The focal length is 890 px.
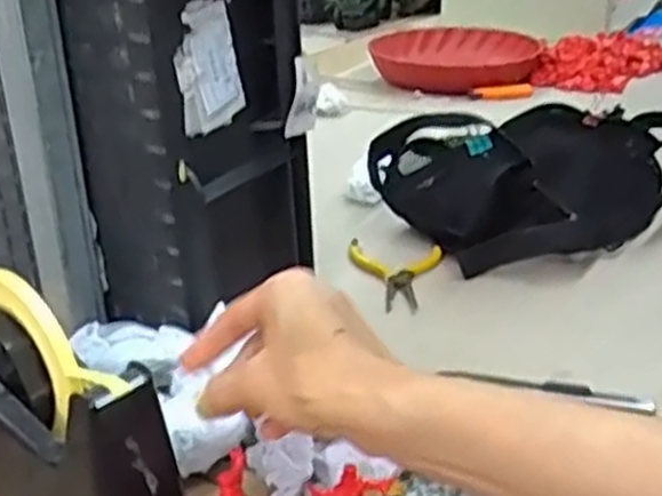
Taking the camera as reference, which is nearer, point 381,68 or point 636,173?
point 636,173

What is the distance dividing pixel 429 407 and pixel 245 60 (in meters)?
0.337

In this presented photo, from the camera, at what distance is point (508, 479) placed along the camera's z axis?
1.087ft

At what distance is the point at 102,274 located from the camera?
2.079 ft

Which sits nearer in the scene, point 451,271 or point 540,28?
point 451,271

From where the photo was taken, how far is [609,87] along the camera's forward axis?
1279 millimetres

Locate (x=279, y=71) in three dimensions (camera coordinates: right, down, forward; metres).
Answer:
(-0.035, -0.121, 0.612)

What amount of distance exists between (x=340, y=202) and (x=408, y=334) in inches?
9.96

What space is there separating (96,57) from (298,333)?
27.0 cm

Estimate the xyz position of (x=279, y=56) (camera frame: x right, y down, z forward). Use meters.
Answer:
(-0.035, -0.131, 0.610)

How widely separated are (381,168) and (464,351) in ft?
0.801

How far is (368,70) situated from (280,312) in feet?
3.534

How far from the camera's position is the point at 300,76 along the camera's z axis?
605 mm

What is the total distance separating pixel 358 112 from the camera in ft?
3.913

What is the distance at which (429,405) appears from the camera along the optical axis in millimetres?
335

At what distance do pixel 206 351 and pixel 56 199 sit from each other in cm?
19.9

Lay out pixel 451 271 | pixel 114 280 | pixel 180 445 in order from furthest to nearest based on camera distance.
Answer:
pixel 451 271
pixel 114 280
pixel 180 445

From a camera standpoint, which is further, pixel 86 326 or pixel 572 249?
pixel 572 249

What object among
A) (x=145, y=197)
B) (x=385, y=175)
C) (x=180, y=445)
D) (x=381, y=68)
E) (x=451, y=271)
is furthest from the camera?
(x=381, y=68)

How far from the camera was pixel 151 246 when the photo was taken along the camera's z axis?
1.961ft

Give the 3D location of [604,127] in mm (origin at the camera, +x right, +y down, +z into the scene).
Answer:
(250, -110, 826)

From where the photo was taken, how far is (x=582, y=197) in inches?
30.06

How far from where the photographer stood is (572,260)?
753 mm
